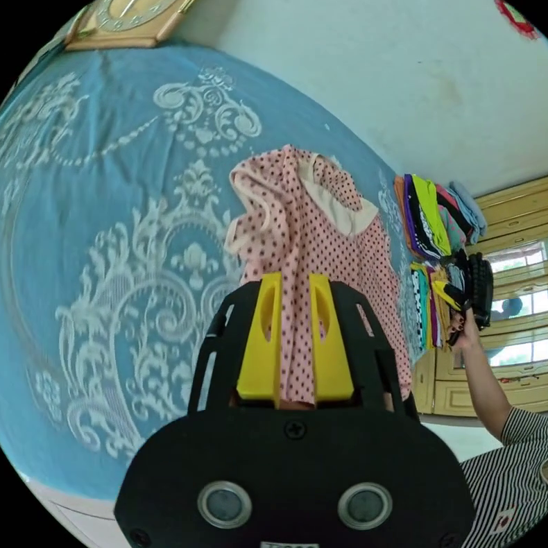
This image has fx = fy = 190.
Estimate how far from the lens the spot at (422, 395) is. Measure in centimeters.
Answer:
149 cm
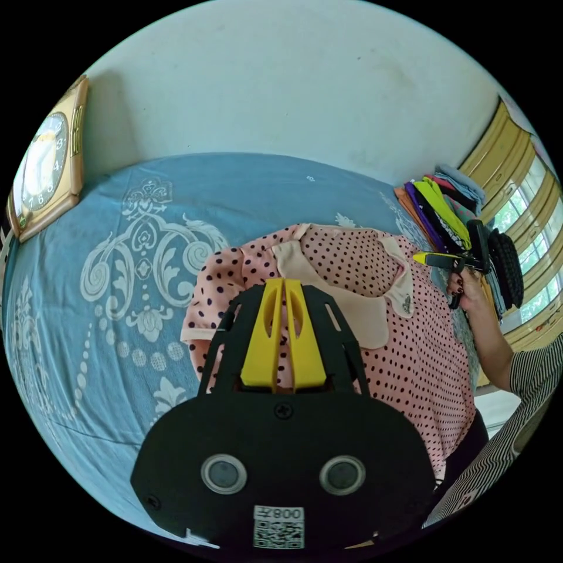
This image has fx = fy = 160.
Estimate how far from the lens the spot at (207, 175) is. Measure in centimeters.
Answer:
35 cm
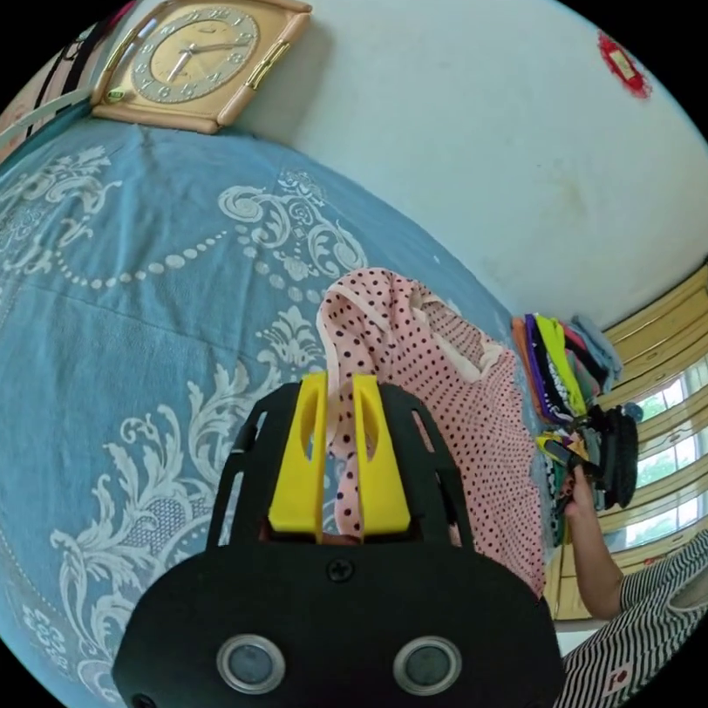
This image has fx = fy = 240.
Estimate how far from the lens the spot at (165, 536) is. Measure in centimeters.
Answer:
12 cm
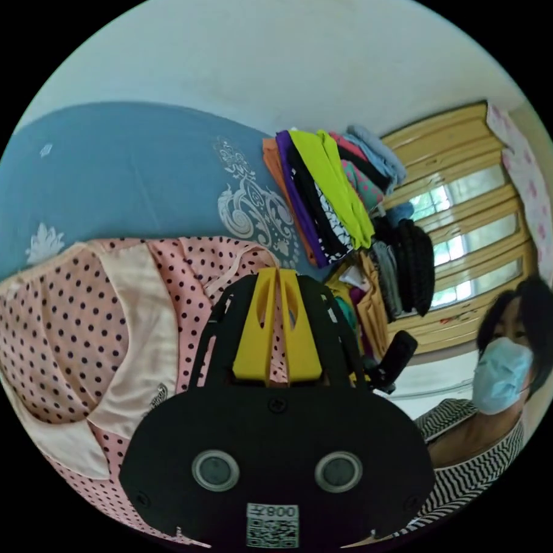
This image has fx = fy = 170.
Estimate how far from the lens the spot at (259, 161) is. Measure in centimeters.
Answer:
52 cm
